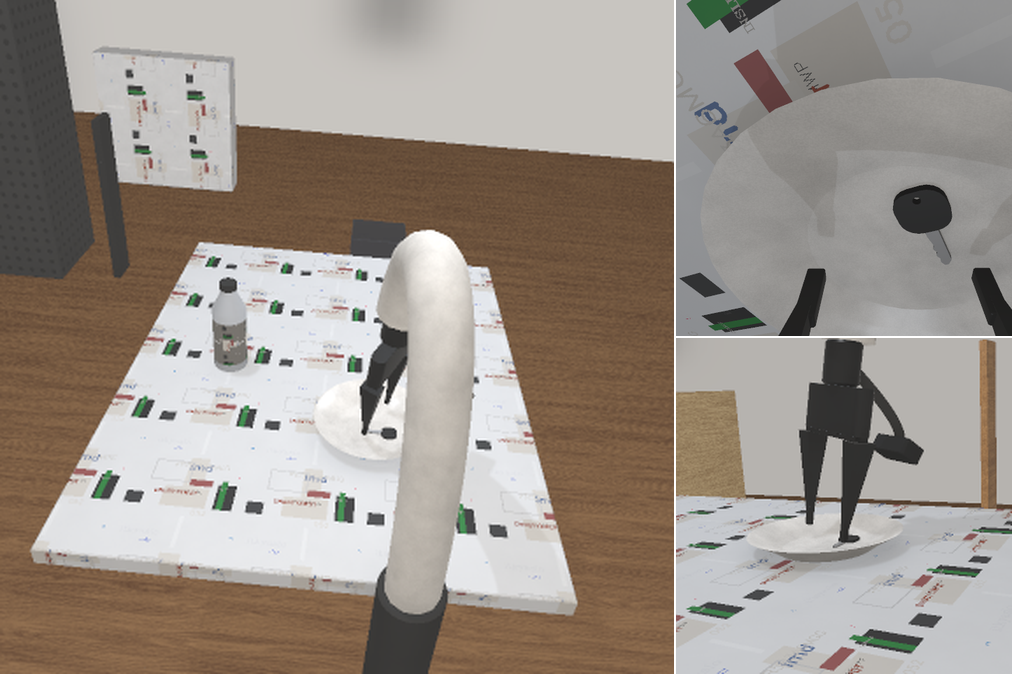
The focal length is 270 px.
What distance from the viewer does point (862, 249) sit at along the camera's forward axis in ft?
0.484

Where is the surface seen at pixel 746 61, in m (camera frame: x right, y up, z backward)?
(-0.035, 0.040, -0.109)

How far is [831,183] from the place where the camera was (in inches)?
4.94

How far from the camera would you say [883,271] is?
0.155 meters

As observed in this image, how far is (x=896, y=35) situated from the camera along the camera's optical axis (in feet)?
0.293

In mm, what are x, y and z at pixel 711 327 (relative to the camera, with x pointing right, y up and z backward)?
(-108, -134, -249)

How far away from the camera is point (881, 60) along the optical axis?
0.095 m

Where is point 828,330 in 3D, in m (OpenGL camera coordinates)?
(-0.009, -0.106, -0.180)

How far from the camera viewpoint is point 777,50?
103 mm

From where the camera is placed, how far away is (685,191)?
15.8 cm

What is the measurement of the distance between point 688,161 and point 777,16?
0.085m

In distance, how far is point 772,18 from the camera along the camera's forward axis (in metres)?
0.097

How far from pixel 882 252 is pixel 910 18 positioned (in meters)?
0.113

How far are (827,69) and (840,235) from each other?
8.5cm

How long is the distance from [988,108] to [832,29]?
58 millimetres

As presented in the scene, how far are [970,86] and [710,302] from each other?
0.785ft

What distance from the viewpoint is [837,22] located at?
0.092 metres
